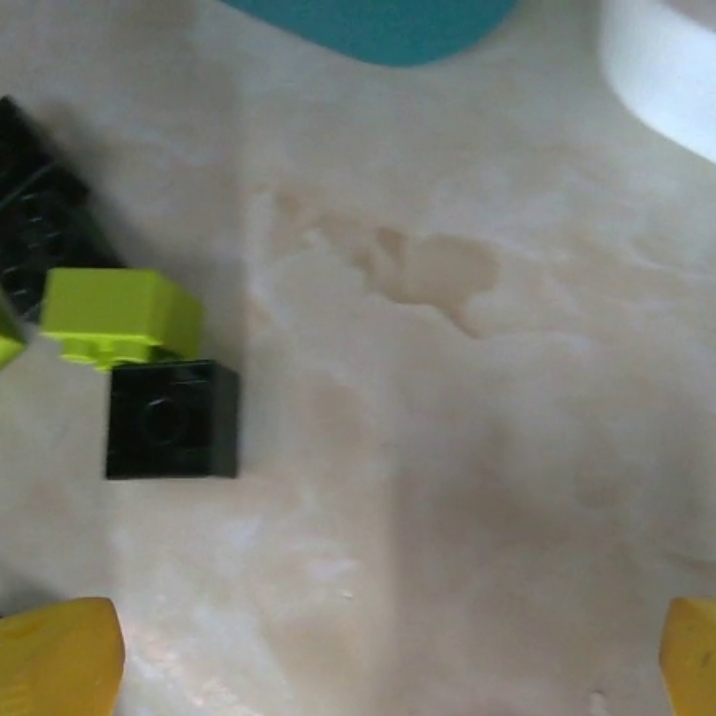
### how much do we shift the wrist sideways to center the fingers on the lime green lego near (111, 317)
Use a full sentence.
The arm's lateral step to align the jaws with the lime green lego near (111, 317) is 7.4 cm left.

### Still short of the lime green lego near (111, 317) after the jaws advance 23 cm straight ahead? (Y/N)
N.

### Robot, how far up or down in your own frame do you need to shift to line up with the lime green lego near (111, 317)? Use a full sentence.
Aligning the fingers with the lime green lego near (111, 317), as seen in the wrist camera, takes a vertical move of 1.7 cm up.

